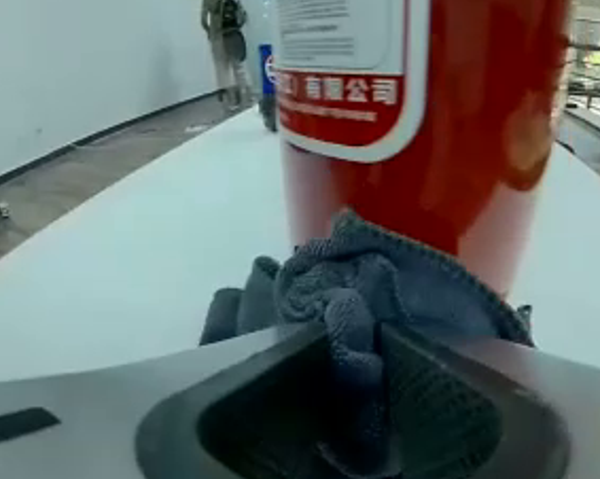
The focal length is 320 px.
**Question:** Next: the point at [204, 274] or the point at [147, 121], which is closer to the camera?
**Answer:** point at [204, 274]

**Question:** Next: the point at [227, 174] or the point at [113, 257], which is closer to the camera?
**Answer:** point at [113, 257]

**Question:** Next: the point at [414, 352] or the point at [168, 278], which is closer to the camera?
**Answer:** point at [414, 352]

